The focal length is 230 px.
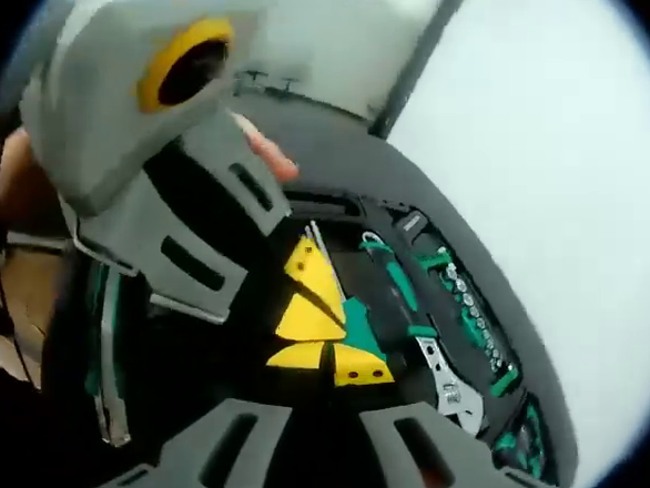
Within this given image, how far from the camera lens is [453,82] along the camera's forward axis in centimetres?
49.2

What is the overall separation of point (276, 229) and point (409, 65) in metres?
0.821

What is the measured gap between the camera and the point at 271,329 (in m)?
0.094

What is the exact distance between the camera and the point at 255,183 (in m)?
0.099

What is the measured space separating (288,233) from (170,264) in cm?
5.7

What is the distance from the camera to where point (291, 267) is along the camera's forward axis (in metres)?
0.106

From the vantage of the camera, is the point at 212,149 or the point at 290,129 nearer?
the point at 212,149

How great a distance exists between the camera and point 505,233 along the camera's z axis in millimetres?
423

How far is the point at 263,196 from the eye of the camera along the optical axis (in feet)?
0.335

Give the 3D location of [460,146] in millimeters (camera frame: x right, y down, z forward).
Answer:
(365, -259, 515)

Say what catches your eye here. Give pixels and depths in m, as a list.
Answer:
- wrench (443, 377): 0.123 m
- toolbox (343, 161): 0.367 m

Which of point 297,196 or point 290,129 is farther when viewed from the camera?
point 290,129

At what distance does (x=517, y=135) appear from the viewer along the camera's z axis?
14.28 inches

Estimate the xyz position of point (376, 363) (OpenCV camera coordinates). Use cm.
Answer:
(2.1, 5.0, 8.8)

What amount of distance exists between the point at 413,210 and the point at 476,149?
1.286ft

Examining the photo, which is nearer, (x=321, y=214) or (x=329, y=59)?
(x=321, y=214)

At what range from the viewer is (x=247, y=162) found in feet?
0.316

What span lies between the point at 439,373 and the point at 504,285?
252mm
